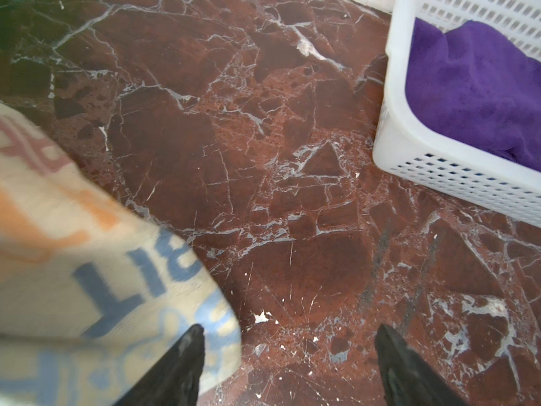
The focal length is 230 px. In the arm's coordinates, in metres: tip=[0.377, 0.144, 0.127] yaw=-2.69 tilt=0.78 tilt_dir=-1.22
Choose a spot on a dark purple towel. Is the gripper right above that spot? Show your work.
Dark purple towel: pixel (536, 113)
Going straight down, the gripper lands at: (272, 307)
Gap right in the image ~ 0.284 m
Gap up in the image ~ 0.184 m
Image right, in the arm's axes = (cos(yaw), sin(yaw)) = (cos(-2.69), sin(-2.69)) = (-0.900, -0.436)
Image up, in the arm's axes = (-sin(yaw), cos(yaw)) = (0.436, -0.900)
Move = gap right * image right + gap up * image up = 0.284 * (-0.900, -0.436) + 0.184 * (0.436, -0.900) = (-0.175, -0.289) m
Target = tip + move = (0.377, 0.144) + (-0.175, -0.289) = (0.202, -0.145) m
Distance to move = sqrt((-0.175)**2 + (-0.289)**2) = 0.338 m
Lined up (within 0.02 m)? 0.338 >= 0.02, so no
